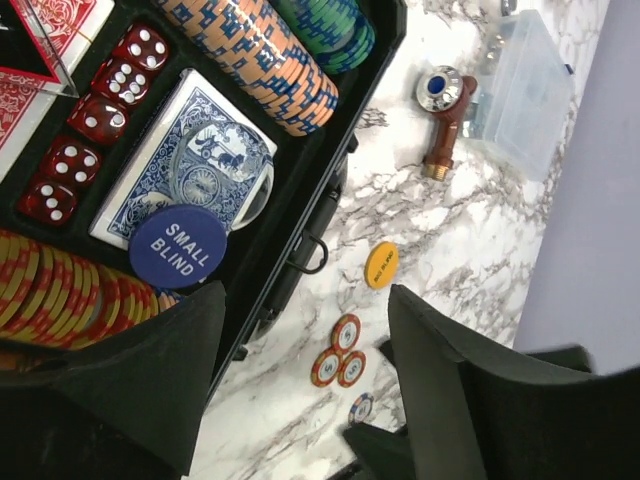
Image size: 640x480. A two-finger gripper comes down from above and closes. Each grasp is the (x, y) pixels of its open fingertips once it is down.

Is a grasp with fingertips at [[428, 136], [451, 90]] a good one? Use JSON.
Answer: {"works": true}

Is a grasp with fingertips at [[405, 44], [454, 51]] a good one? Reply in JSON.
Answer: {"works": false, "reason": "misses"}

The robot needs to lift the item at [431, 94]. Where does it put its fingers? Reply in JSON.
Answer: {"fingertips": [[422, 144], [426, 37]]}

